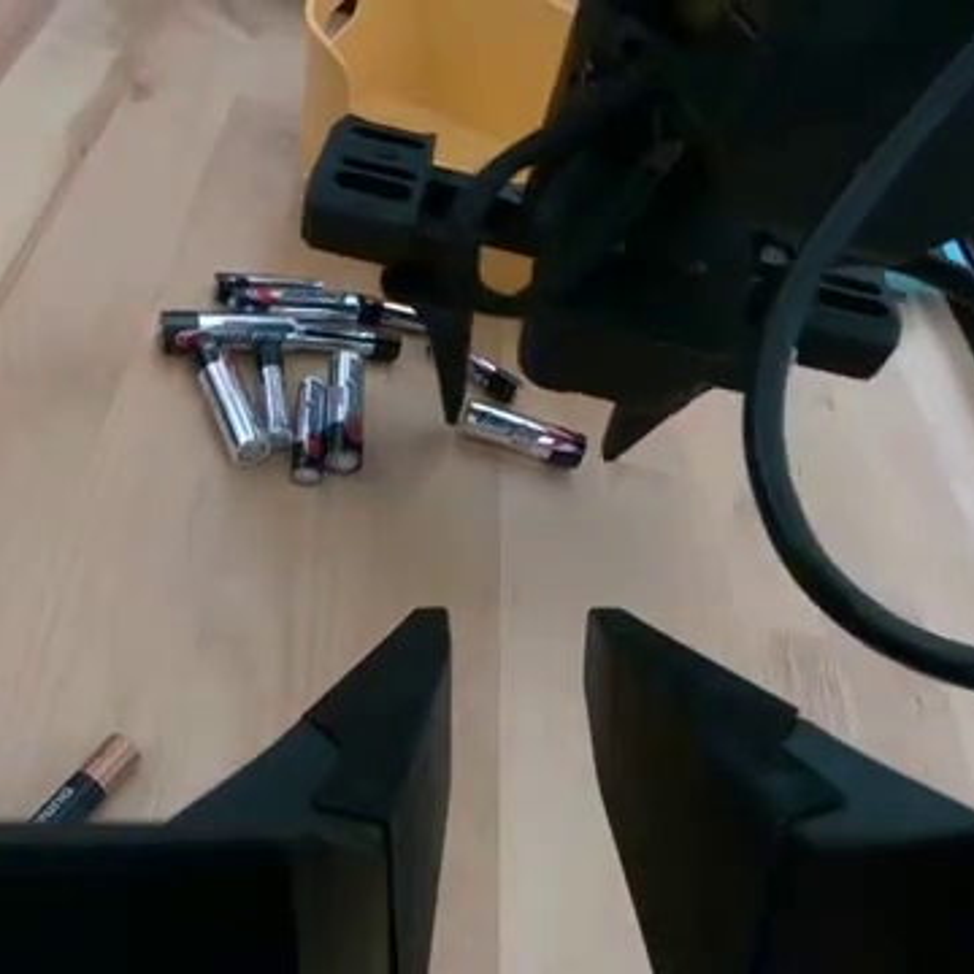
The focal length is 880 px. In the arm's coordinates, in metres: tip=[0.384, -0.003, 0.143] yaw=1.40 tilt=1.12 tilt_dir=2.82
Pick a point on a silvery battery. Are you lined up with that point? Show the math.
Silvery battery: at (223, 390)
Spot straight below the gripper: (302, 947)
Offset right in the image: about -0.049 m
Offset up in the image: about 0.168 m
Image right, in the arm's axes = (cos(yaw), sin(yaw)) = (cos(1.40), sin(1.40)) = (0.170, 0.985)
Image up, in the arm's axes = (-sin(yaw), cos(yaw)) = (-0.985, 0.170)
Move = offset right * image right + offset up * image up = -0.049 * (0.170, 0.985) + 0.168 * (-0.985, 0.170) = (-0.174, -0.020) m
Goal = tip + move = (0.384, -0.003) + (-0.174, -0.020) = (0.210, -0.023) m
Distance to move = sqrt((-0.174)^2 + (-0.020)^2) = 0.175 m
Lined up (within 0.02 m)? 0.175 >= 0.02, so no
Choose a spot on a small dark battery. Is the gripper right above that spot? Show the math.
Small dark battery: at (312, 390)
Spot straight below the gripper: (302, 947)
Offset right in the image: about -0.018 m
Offset up in the image: about 0.181 m
Image right, in the arm's axes = (cos(yaw), sin(yaw)) = (cos(1.40), sin(1.40)) = (0.170, 0.985)
Image up, in the arm's axes = (-sin(yaw), cos(yaw)) = (-0.985, 0.170)
Move = offset right * image right + offset up * image up = -0.018 * (0.170, 0.985) + 0.181 * (-0.985, 0.170) = (-0.181, 0.013) m
Goal = tip + move = (0.384, -0.003) + (-0.181, 0.013) = (0.203, 0.010) m
Distance to move = sqrt((-0.181)^2 + 0.013^2) = 0.181 m
Lined up (within 0.02 m)? 0.181 >= 0.02, so no
